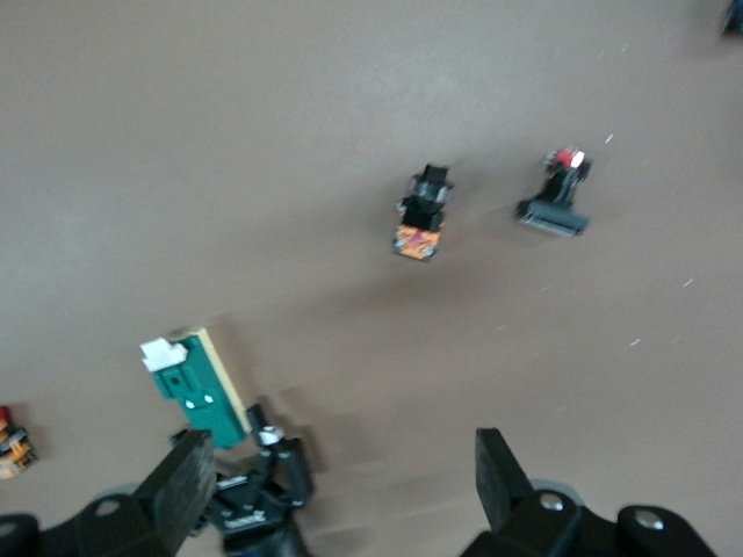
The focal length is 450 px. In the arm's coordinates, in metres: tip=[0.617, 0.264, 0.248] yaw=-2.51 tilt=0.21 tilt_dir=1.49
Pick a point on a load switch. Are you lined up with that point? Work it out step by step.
Load switch: pixel (196, 389)
Spot straight below the gripper: (398, 270)
Error right in the picture ≈ -0.184 m
Error up in the picture ≈ -0.108 m
Picture right, in the arm's axes = (cos(yaw), sin(yaw)) = (cos(-2.51), sin(-2.51)) = (-0.807, -0.590)
Picture up, in the arm's axes = (-sin(yaw), cos(yaw)) = (0.590, -0.807)
Move = error right × picture right + error up × picture up = -0.184 × (-0.807, -0.590) + (-0.108) × (0.590, -0.807) = (0.085, 0.196) m
Target = tip + move = (0.617, 0.264) + (0.085, 0.196) = (0.702, 0.460) m
Distance to move = √(0.085² + 0.196²) = 0.214 m
Lined up (within 0.02 m)? 0.214 ≥ 0.02, so no
